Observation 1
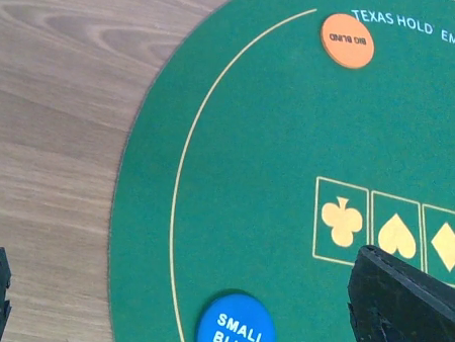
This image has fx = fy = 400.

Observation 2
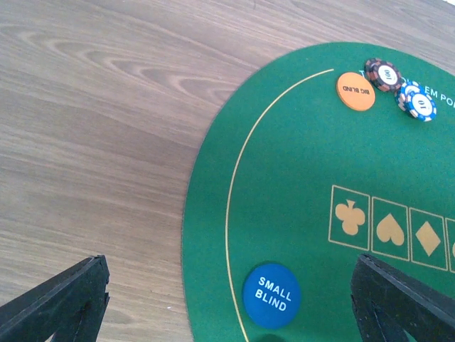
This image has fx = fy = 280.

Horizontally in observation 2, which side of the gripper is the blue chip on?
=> right
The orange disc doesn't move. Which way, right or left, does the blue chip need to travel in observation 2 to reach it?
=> right
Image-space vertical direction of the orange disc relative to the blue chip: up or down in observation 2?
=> up
